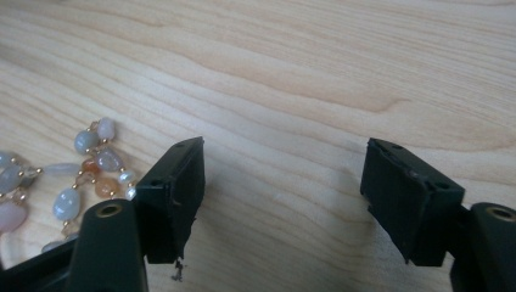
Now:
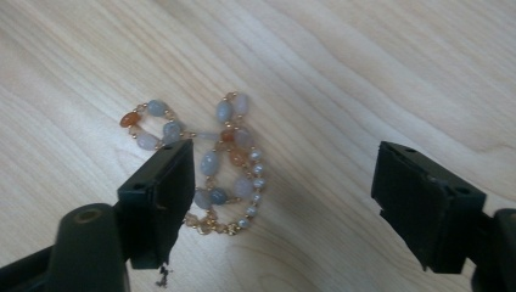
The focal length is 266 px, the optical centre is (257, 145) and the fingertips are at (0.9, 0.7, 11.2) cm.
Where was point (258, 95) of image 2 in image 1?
[130, 118]
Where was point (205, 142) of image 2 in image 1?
[59, 180]
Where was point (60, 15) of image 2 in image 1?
out of view
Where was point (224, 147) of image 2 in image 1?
[87, 179]
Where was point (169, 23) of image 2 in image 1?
[28, 78]
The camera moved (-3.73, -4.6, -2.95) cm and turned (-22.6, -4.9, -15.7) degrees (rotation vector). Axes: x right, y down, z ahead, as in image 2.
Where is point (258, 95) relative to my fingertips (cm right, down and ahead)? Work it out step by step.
Match in image 1: (130, 118)
Lens distortion: small
With the camera's turn undone = (130, 118) rotated by (22.6, 4.9, 15.7) degrees = (168, -31)
Shift in y = -31 - 95 = -126 px
Pixels from centre = -31 - 145 = -176 px
Depth = (focal length * move down - pixels from centre * move ahead) / shift = (266 * (-4.6) - (-176) * (-2.95)) / (-126) = (-1223.6 - 519.2) / (-126) = -1742.8 / (-126) = 13.8 cm
Right of the camera = (x - centre x) * depth / focal length = (258 - 257) * 13.8 / 266 = 0.1 cm
Down from the camera = (y - centre y) * depth / focal length = (95 - 145) * 13.8 / 266 = -2.6 cm
From the fingertips = (right, down, depth) - fingertips = (0.1, -2.6, 13.8) - (0.9, 0.7, 11.2) = (-0.8, -3.3, 2.6) cm
Would the fingertips close on that exact spot? no
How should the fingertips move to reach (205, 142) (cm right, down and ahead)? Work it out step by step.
Match in image 1: (59, 180)
Lens distortion: small
With the camera's turn undone = (59, 180) rotated by (22.6, 4.9, 15.7) degrees = (93, 22)
Shift in y = 22 - 142 = -120 px
Pixels from centre = 22 - 145 = -123 px
Depth = (focal length * move down - pixels from centre * move ahead) / shift = (266 * (-4.6) - (-123) * (-2.95)) / (-120) = (-1223.6 - 362.85) / (-120) = -1586.45 / (-120) = 13.2 cm
Right of the camera = (x - centre x) * depth / focal length = (205 - 257) * 13.2 / 266 = -2.6 cm
Down from the camera = (y - centre y) * depth / focal length = (142 - 145) * 13.2 / 266 = -0.1 cm
From the fingertips = (right, down, depth) - fingertips = (-2.6, -0.1, 13.2) - (0.9, 0.7, 11.2) = (-3.5, -0.8, 2.0) cm
Would the fingertips close on that exact spot? no
